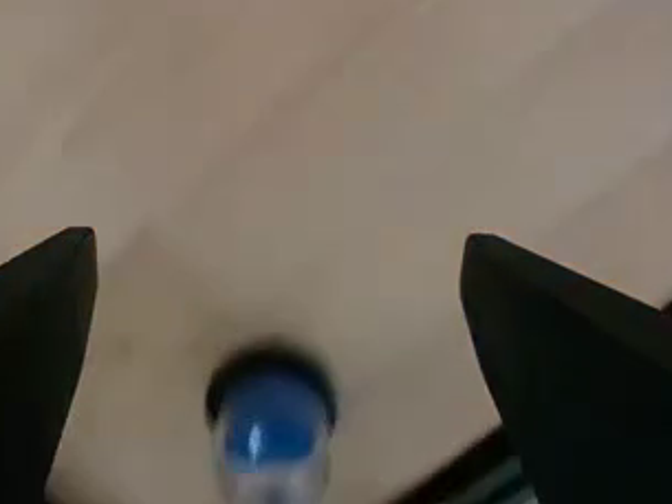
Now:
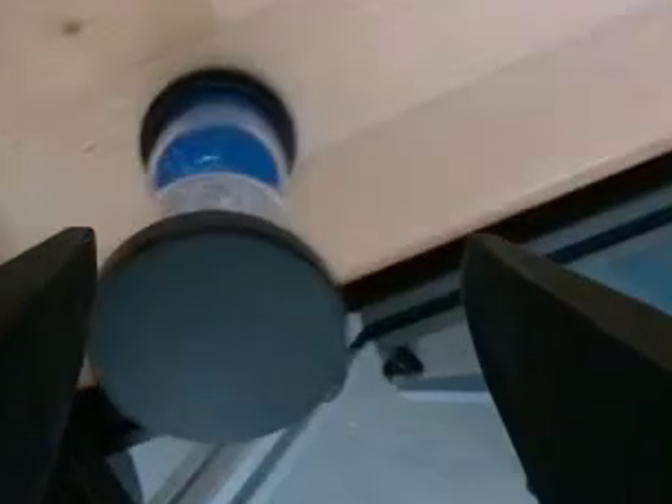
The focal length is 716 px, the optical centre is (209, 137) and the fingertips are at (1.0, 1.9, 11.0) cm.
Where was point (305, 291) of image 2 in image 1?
out of view
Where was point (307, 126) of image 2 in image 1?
[342, 371]
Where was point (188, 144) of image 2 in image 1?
[244, 437]
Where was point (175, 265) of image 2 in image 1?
out of view
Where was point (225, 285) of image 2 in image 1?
out of view
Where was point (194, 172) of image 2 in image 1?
[250, 467]
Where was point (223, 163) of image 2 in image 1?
[270, 449]
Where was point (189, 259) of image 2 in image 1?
out of view
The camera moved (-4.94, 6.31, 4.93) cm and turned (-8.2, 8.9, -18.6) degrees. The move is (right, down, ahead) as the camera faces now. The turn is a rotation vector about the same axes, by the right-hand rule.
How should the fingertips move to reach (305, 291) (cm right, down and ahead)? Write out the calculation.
In image 1: out of view, so can't triangulate
Estimated depth ≈ 12.2 cm
Right of the camera = (x - centre x) × depth / focal length = (305 - 209) × 12.2 / 716 = 1.6 cm
Down from the camera = (y - centre y) × depth / focal length = (291 - 137) × 12.2 / 716 = 2.6 cm
From the fingertips = (right, down, depth) - fingertips = (1.6, 2.6, 12.2) - (1.0, 1.9, 11.0) = (0.6, 0.7, 1.2) cm
Would closing now pinch that exact spot? maybe
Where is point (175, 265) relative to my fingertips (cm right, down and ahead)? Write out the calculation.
In image 1: out of view, so can't triangulate
Estimated depth ≈ 12.1 cm
Right of the camera = (x - centre x) × depth / focal length = (175 - 209) × 12.1 / 716 = -0.6 cm
Down from the camera = (y - centre y) × depth / focal length = (265 - 137) × 12.1 / 716 = 2.2 cm
From the fingertips = (right, down, depth) - fingertips = (-0.6, 2.2, 12.1) - (1.0, 1.9, 11.0) = (-1.6, 0.3, 1.1) cm
Would closing now pinch that exact spot? maybe
